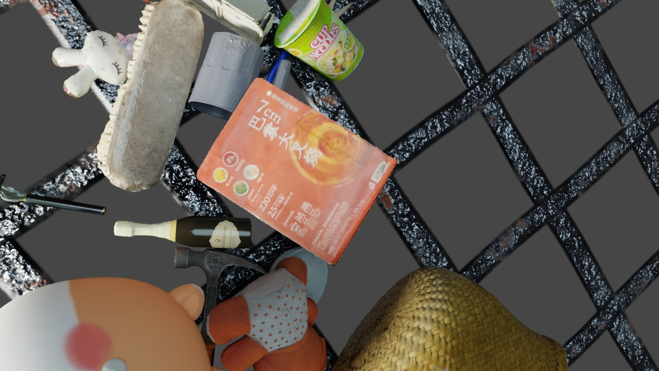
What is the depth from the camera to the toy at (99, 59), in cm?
64.4
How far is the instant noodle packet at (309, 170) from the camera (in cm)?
63.2
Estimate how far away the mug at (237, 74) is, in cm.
67.1
